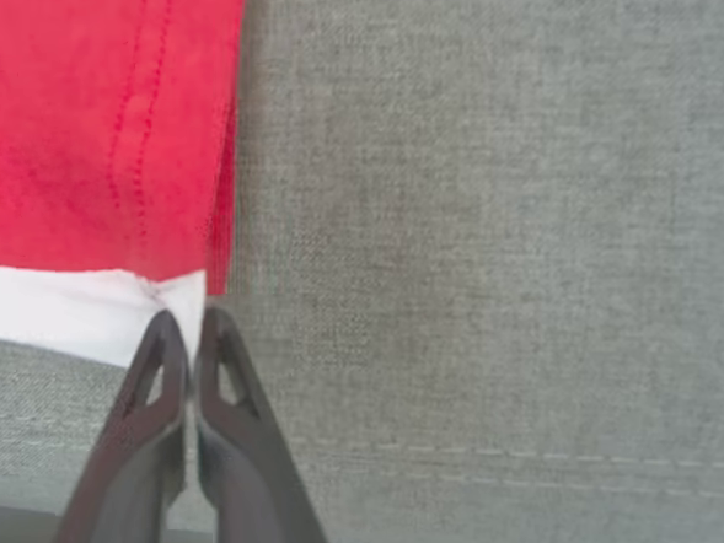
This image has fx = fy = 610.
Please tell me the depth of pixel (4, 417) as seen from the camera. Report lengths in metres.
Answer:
0.134
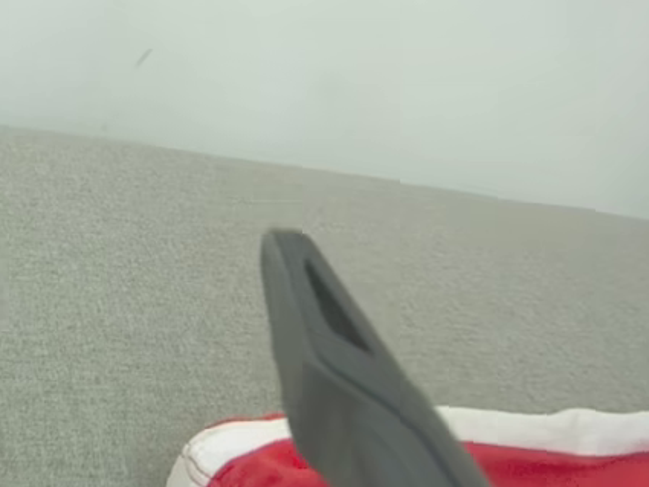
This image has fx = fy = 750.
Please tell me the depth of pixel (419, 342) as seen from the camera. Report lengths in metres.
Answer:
0.368
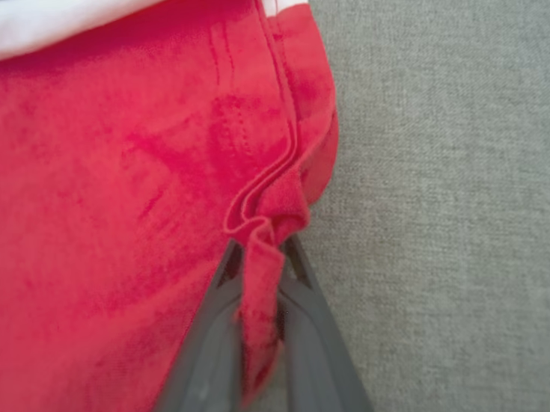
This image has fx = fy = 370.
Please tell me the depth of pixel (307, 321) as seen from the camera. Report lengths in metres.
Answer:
0.067
